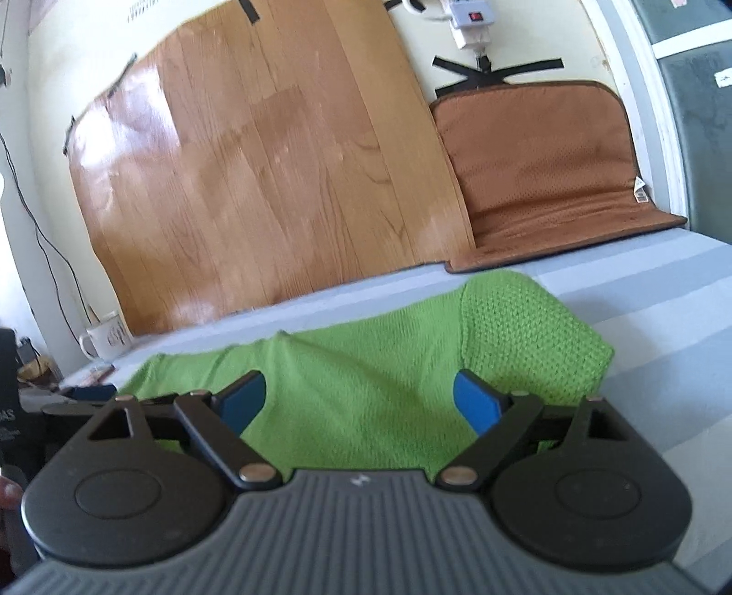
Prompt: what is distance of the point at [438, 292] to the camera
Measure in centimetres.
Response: 37.9cm

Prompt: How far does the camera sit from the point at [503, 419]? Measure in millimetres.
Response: 77mm

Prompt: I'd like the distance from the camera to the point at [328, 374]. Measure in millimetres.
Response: 201mm

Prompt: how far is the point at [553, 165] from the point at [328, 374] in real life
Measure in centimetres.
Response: 45.8cm

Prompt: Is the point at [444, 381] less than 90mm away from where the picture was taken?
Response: nope

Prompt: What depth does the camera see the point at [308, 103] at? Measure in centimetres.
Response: 47.2cm

